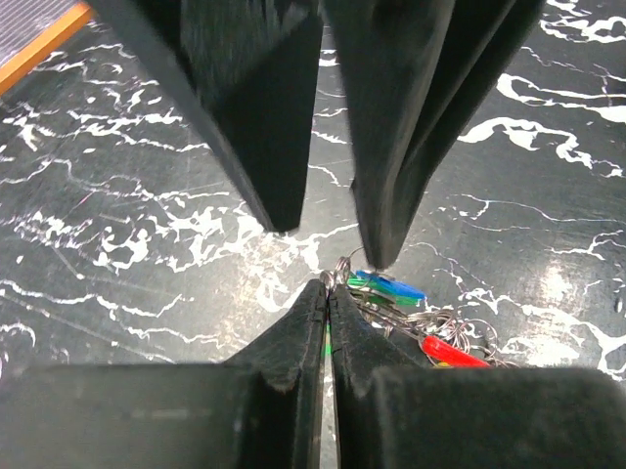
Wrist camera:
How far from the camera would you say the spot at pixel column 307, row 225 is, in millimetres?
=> 286 mm
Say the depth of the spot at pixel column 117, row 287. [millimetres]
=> 301 mm
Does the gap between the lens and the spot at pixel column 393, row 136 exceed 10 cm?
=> no
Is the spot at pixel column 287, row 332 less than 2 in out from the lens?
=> no
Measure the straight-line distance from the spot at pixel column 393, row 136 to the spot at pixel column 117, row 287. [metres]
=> 0.28 m
